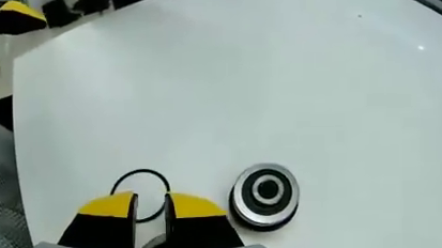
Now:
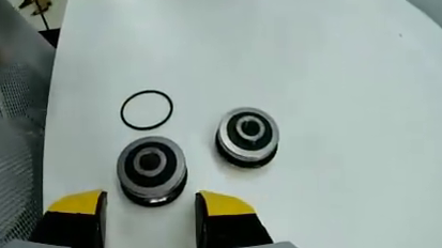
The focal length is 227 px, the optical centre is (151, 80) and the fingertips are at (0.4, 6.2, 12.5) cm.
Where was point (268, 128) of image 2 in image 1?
[287, 185]
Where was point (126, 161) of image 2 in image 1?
out of view
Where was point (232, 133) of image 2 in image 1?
[249, 198]
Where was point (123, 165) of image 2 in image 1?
out of view
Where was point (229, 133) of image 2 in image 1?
[245, 198]
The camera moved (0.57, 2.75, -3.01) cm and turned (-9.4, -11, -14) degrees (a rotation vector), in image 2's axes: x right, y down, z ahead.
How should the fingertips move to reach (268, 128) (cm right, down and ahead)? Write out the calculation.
Match in image 1: (287, 185)
Lens distortion: too large to triangulate
Estimated depth ≈ 13.3 cm
Right of the camera ≈ 7.7 cm
Down from the camera ≈ 3.2 cm
Offset = (right, down, depth) - fingertips = (7.7, 3.2, 13.3) - (0.4, 6.2, 12.5) = (7.3, -3.0, 0.8) cm
Would the fingertips close on that exact spot? no
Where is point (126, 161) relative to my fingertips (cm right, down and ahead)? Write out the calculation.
Match in image 1: out of view, so can't triangulate
Estimated depth ≈ 13.2 cm
Right of the camera ≈ -1.5 cm
Down from the camera ≈ 5.0 cm
Offset = (right, down, depth) - fingertips = (-1.5, 5.0, 13.2) - (0.4, 6.2, 12.5) = (-1.9, -1.2, 0.7) cm
Would the fingertips close on that exact spot? maybe
